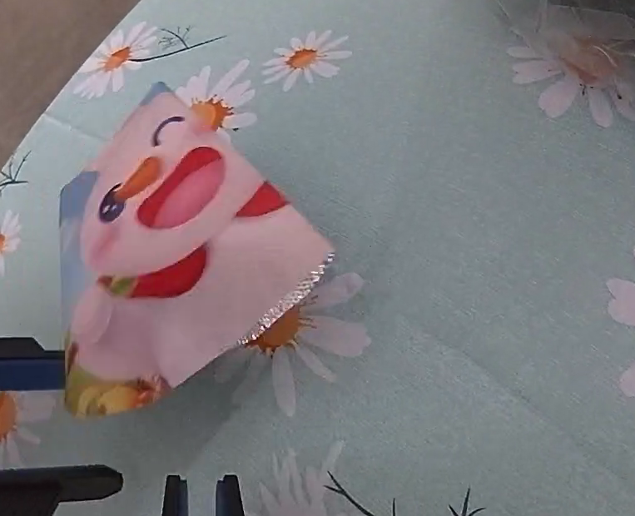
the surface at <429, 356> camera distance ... 134 mm.
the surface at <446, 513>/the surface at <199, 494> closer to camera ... The surface at <446, 513>.
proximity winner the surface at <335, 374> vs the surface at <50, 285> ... The surface at <335, 374>.
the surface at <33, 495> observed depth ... 114 mm.
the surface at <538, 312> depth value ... 129 mm.
